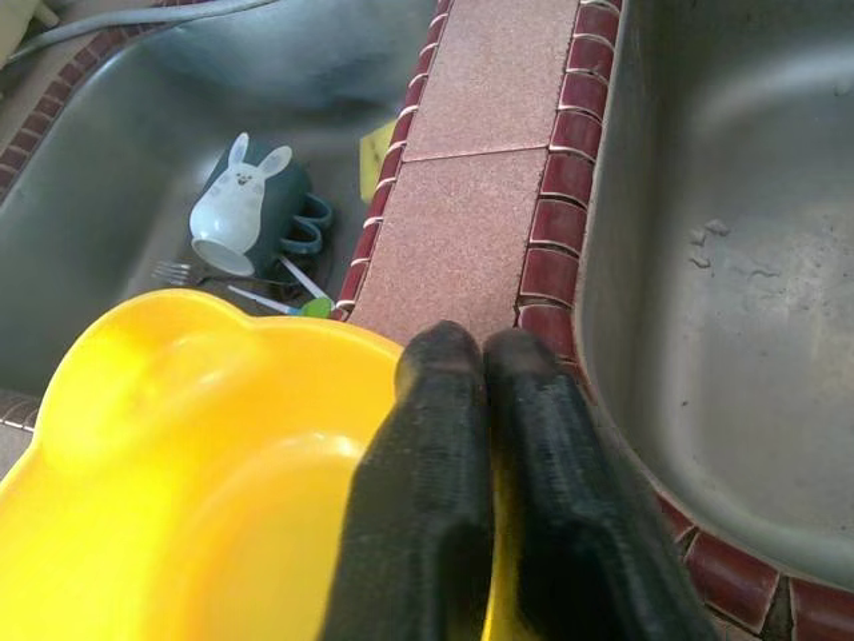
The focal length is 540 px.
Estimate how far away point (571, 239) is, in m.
0.18
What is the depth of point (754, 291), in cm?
29.2
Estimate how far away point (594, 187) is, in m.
0.19
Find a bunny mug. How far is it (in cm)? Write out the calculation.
Pixel: (256, 200)
Edge pixels: (232, 273), (292, 163)
Size in the image = sqrt((292 - 232)^2 + (273 - 163)^2) = 125 px
Physical size: about 10.6 cm
Distance from the camera = focal length * physical size / size in the image = 540 * 10.6 / 125 = 45.8 cm
